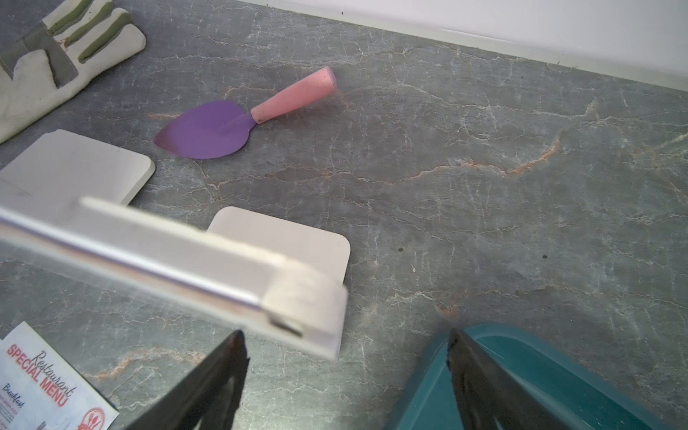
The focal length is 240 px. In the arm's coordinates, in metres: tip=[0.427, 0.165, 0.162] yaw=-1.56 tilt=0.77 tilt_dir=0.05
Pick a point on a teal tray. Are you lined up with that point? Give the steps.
Teal tray: at (567, 400)
Going straight down, the gripper lands at: (352, 313)
Gap right in the image ≈ 0.177 m
Gap up in the image ≈ -0.060 m
Image right, in the arm's axes = (cos(yaw), sin(yaw)) = (cos(-1.56), sin(-1.56)) = (0.011, -1.000)
Image up, in the arm's axes = (-sin(yaw), cos(yaw)) = (1.000, 0.011)
Move = gap right × image right + gap up × image up = 0.177 × (0.011, -1.000) + (-0.060) × (1.000, 0.011) = (-0.058, -0.178) m
Goal = tip + move = (0.427, 0.165) + (-0.058, -0.178) = (0.369, -0.013) m
Distance to move = √((-0.058)² + (-0.178)²) = 0.187 m
Lined up (within 0.02 m)? 0.187 ≥ 0.02, so no
